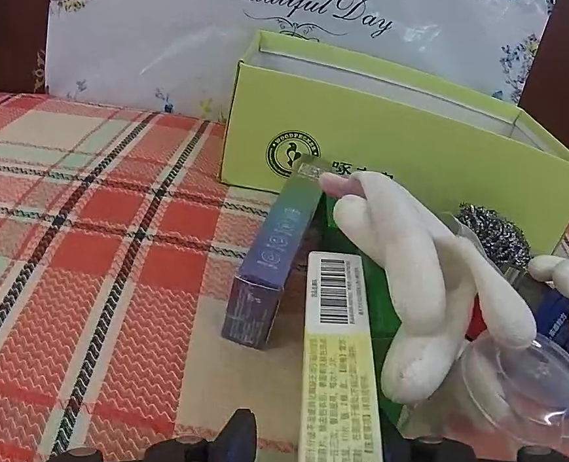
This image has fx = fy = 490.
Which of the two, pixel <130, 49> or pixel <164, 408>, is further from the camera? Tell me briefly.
Looks like pixel <130, 49>.

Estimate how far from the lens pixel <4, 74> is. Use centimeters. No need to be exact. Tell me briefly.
Maybe 44 cm.

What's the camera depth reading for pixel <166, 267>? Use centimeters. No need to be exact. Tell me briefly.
25 cm or so.

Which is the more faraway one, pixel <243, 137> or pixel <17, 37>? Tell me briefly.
Pixel <17, 37> is the farther one.

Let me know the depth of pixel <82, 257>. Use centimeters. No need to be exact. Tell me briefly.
It's roughly 24 cm from the lens.

